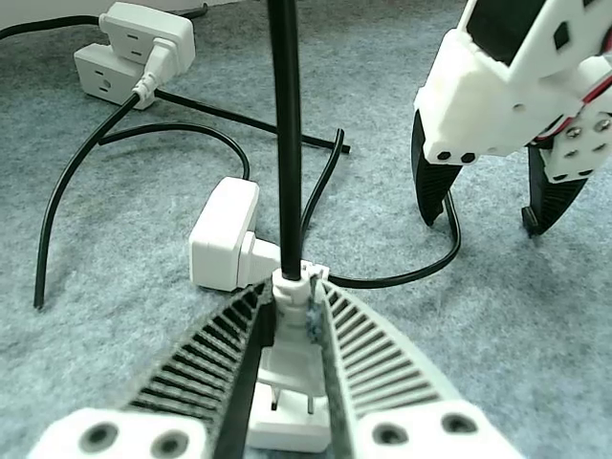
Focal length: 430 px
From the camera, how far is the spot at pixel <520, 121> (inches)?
6.4 in

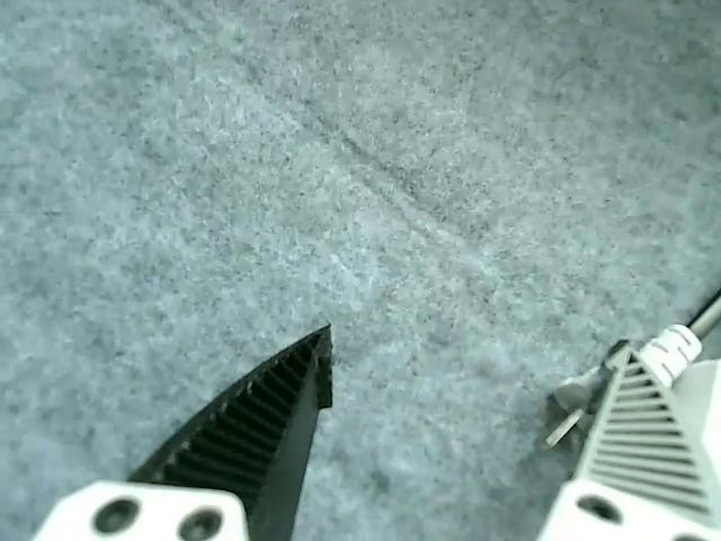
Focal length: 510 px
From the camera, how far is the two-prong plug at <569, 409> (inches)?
4.8 in

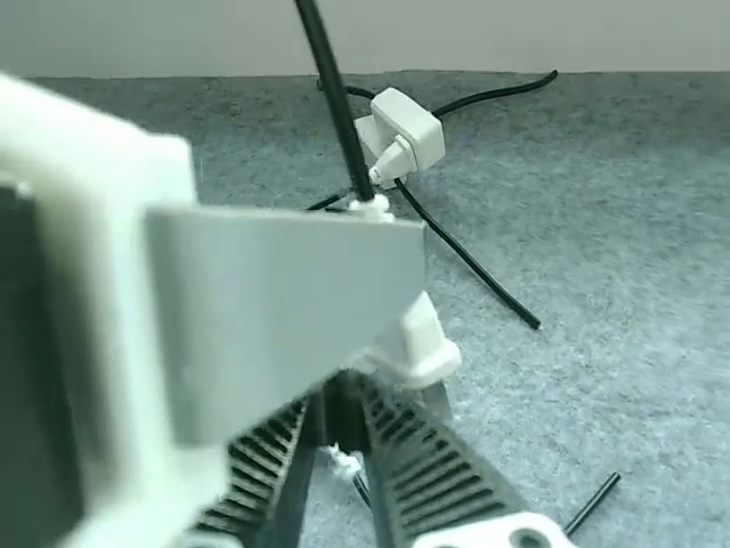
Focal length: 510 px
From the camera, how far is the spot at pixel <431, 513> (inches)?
3.1 in

